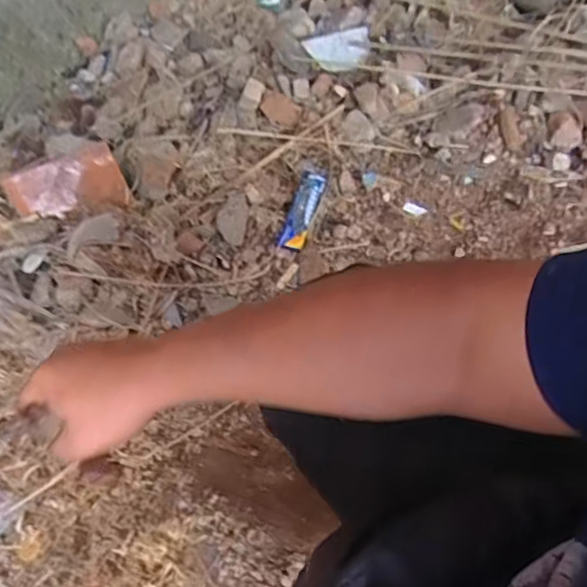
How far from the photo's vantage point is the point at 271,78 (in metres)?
1.265

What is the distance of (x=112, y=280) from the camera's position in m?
0.968

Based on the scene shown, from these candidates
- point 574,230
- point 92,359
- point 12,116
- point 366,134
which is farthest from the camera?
point 12,116

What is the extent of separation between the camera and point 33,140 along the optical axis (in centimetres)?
123.3

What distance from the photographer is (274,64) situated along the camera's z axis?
4.378 ft

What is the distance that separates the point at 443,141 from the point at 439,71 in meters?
0.185

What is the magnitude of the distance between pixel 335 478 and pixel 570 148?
91.5 cm

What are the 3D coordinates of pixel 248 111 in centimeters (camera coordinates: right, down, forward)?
(-9.4, -38.0, 118.7)

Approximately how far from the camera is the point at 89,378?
40.1cm

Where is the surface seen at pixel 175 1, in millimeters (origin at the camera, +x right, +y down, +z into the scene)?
(-312, -774, 1508)

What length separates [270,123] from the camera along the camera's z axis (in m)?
1.186

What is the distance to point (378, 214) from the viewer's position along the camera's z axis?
1.067 meters

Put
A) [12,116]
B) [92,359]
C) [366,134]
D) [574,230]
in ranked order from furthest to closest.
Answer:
[12,116] > [366,134] > [574,230] > [92,359]

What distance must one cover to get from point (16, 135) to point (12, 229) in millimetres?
332

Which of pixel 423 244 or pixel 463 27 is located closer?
pixel 423 244

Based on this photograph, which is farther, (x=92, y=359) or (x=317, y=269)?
(x=317, y=269)

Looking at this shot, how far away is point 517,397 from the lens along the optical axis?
1.132ft

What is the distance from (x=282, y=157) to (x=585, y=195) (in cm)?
57.1

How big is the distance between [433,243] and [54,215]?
71.3 centimetres

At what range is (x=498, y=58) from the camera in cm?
117.9

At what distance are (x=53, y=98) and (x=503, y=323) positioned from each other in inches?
50.90

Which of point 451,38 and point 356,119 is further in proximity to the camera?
point 451,38

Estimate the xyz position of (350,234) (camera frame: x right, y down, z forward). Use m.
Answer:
(0.104, -0.107, 1.038)
